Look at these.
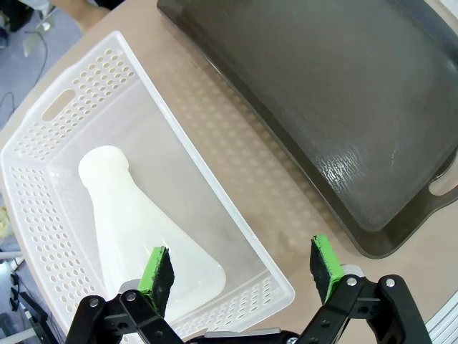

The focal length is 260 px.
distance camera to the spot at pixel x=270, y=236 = 243mm
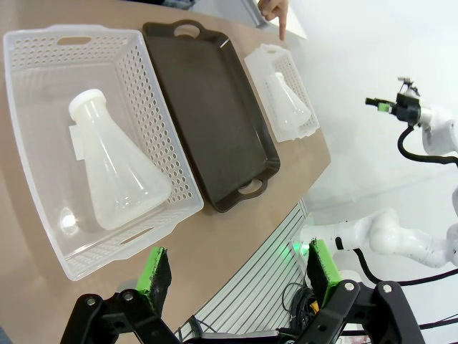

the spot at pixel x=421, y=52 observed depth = 1012mm
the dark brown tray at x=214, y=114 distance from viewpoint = 542mm
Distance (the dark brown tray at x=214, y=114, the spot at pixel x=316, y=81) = 1186mm
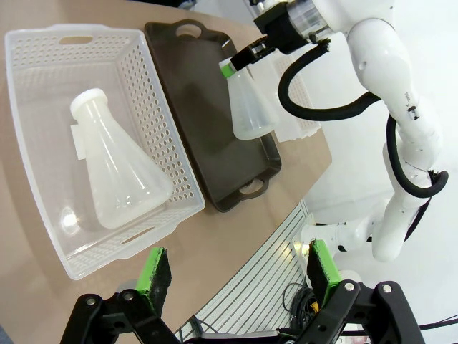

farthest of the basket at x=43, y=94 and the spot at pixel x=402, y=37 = the spot at pixel x=402, y=37
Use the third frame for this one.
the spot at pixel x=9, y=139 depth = 237mm
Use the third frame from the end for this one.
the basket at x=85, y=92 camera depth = 253mm
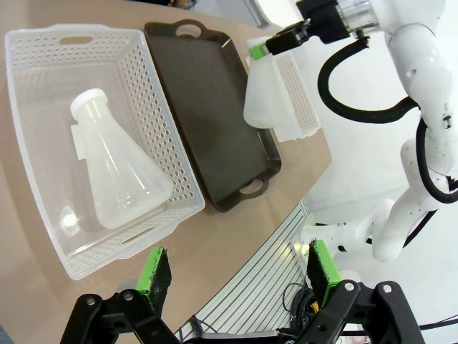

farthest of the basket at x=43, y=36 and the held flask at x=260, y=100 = the held flask
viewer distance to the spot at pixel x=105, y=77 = 361mm
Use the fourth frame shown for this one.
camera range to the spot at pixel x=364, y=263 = 1499mm
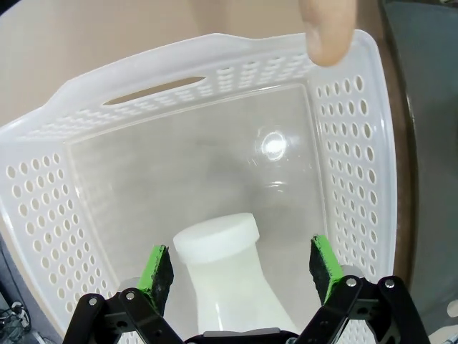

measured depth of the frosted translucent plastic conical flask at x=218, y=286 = 138mm
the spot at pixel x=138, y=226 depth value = 187mm
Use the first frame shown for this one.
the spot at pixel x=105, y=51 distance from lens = 224mm
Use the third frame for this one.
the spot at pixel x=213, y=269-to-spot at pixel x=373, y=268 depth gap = 1028mm
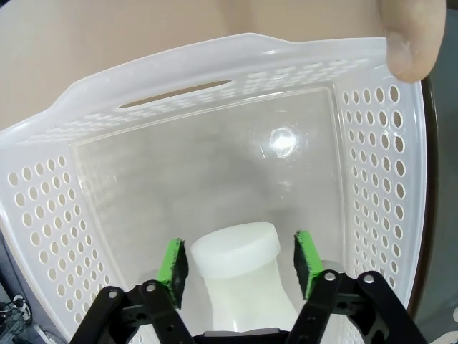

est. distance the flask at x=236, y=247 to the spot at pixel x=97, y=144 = 114mm
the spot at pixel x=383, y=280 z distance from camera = 97mm
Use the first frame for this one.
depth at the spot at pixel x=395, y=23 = 240mm
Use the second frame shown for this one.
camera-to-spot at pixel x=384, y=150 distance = 1350mm
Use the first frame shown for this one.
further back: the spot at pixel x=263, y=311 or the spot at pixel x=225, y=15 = the spot at pixel x=225, y=15
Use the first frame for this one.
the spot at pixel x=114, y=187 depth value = 243mm
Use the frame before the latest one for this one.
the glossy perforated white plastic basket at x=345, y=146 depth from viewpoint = 146mm
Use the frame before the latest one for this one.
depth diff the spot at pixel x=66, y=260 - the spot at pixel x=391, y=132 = 46mm
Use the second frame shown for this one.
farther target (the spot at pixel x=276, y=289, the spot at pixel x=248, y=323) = the spot at pixel x=276, y=289
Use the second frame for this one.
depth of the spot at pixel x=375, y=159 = 1405mm
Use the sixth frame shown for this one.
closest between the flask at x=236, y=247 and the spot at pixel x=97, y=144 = the flask at x=236, y=247
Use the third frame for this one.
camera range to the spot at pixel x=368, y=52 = 310mm
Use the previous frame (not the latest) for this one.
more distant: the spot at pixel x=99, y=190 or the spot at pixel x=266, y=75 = the spot at pixel x=99, y=190
